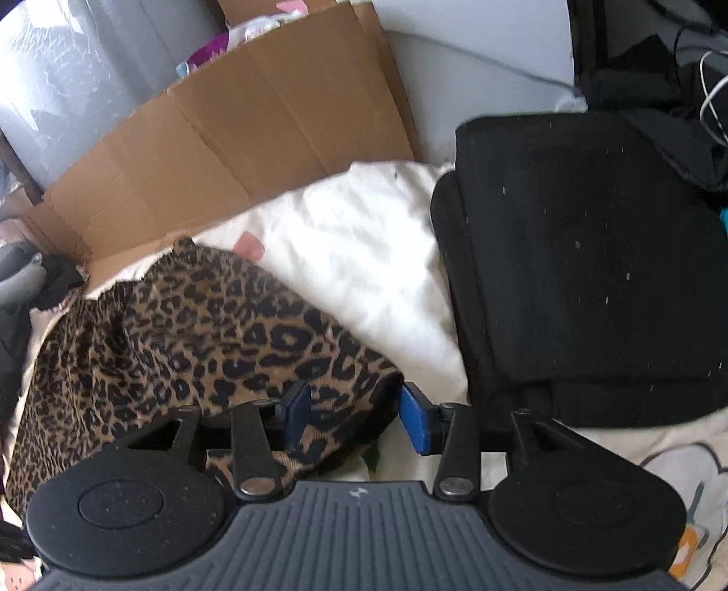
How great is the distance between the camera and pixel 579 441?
0.07 metres

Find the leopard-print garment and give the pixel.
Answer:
[191, 346]

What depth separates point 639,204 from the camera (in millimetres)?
190

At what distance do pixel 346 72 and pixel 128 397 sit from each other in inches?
15.12

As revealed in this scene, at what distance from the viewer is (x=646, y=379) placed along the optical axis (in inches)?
5.66

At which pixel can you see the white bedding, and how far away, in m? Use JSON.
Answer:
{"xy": [364, 255], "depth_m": 0.290}

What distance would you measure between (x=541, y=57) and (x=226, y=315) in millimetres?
420

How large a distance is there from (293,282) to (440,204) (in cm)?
14.7

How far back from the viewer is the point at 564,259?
0.19 meters

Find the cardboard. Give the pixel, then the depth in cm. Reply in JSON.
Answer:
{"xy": [255, 123], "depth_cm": 33.1}

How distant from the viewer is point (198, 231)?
19.03 inches

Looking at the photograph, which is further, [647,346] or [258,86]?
[258,86]

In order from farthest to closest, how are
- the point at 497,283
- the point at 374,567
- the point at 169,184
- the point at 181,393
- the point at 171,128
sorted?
the point at 169,184 > the point at 171,128 > the point at 181,393 > the point at 497,283 > the point at 374,567

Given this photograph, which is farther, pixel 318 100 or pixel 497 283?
pixel 318 100

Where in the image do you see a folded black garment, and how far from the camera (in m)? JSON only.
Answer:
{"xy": [583, 255], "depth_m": 0.189}

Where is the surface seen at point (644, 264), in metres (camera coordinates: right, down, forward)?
(0.190, -0.029, 0.168)

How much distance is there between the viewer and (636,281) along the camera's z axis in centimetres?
16.6

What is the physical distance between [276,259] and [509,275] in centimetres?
22.4

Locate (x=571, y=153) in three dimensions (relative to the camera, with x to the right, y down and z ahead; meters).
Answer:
(0.185, -0.138, 0.237)

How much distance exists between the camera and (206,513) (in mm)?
45

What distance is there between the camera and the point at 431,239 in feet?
0.86
